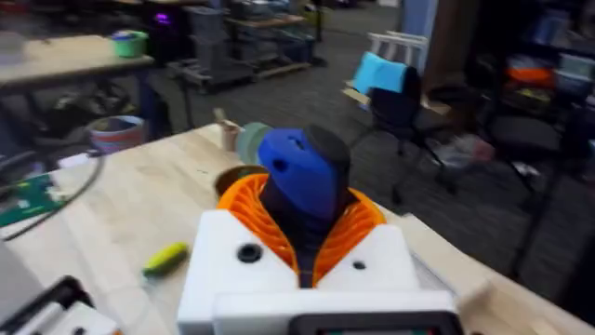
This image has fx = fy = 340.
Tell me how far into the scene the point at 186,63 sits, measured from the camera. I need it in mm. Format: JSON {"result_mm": 4273}
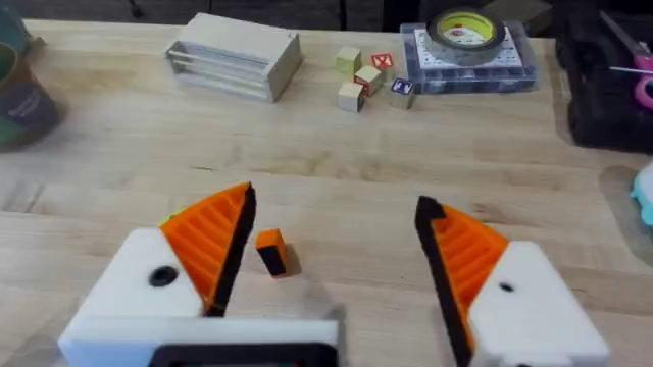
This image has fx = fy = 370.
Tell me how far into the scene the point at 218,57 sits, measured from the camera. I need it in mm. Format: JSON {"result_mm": 577}
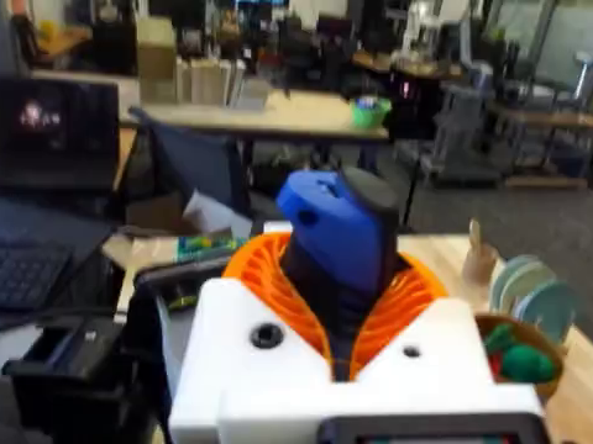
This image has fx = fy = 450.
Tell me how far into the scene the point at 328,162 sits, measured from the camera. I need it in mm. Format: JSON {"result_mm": 3189}
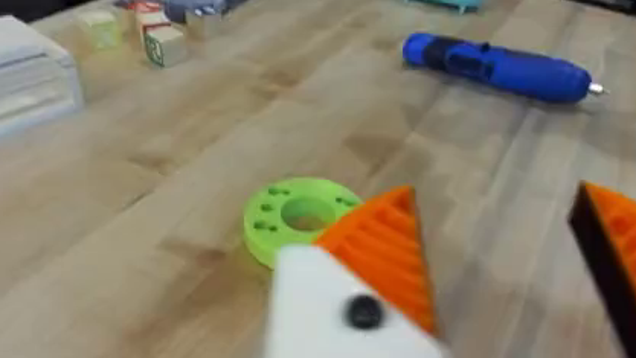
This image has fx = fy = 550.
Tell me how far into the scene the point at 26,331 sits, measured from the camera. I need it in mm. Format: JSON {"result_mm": 331}
